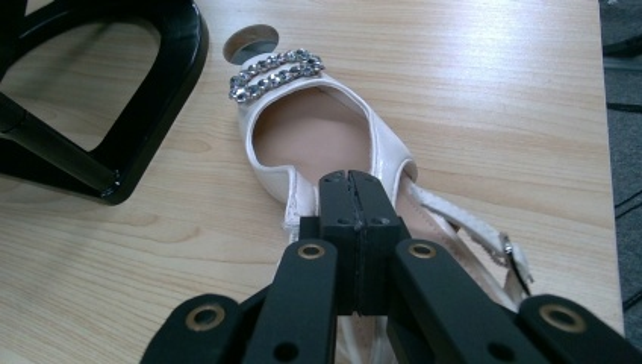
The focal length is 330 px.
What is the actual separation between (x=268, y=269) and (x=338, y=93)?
10.5 centimetres

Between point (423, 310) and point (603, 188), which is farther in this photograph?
point (603, 188)

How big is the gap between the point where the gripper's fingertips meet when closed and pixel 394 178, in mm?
38

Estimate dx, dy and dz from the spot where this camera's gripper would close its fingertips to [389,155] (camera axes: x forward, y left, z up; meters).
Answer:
(0.038, -0.023, 0.019)

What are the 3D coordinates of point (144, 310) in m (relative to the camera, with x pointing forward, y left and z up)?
(0.185, 0.099, -0.073)

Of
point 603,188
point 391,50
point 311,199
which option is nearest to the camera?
point 311,199

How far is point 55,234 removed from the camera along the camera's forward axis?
223 millimetres

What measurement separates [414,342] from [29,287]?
0.25 meters

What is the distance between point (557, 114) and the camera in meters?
0.19

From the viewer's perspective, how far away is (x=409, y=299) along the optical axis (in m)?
0.07

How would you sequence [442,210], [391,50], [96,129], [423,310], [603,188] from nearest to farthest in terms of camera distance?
[423,310] → [442,210] → [603,188] → [391,50] → [96,129]

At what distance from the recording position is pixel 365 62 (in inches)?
9.62

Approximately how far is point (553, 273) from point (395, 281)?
0.405 ft

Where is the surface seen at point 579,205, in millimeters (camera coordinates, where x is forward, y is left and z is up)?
(167, -133, -12)

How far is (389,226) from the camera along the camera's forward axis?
0.08 m

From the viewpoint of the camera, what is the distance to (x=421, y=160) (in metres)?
0.20

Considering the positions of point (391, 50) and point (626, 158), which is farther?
point (626, 158)

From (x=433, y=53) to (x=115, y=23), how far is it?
0.32m

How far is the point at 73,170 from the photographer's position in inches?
7.71

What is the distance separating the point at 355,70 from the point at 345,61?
1.3 centimetres

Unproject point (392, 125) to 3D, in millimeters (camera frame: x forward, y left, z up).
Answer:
(213, -47, 36)

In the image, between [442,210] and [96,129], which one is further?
[96,129]

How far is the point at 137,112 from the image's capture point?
0.25 meters

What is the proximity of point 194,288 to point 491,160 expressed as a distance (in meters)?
0.18

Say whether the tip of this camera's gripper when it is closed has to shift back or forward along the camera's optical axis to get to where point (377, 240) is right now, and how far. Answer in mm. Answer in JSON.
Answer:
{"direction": "back", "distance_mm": 32}

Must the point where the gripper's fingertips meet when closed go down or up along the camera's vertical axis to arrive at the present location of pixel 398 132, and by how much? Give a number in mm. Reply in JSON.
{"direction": "up", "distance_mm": 38}

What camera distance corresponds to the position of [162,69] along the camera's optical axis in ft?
0.88
